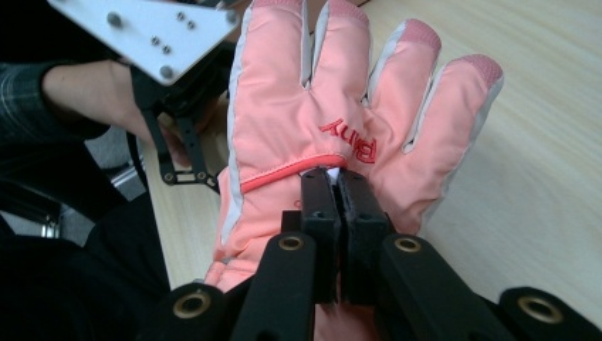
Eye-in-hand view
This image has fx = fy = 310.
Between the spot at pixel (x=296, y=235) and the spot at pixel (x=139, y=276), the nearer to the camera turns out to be the spot at pixel (x=296, y=235).
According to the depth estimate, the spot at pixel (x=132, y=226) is 36.9 centimeters from the camera.
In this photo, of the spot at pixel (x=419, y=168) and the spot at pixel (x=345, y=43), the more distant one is the spot at pixel (x=345, y=43).
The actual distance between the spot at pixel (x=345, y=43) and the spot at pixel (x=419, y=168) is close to 6.3 centimeters.
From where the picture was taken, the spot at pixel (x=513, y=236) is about 18.4 centimeters away.
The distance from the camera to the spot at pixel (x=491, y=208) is 19.6 centimeters.
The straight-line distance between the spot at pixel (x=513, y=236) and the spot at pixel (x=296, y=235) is 17.2 centimeters.
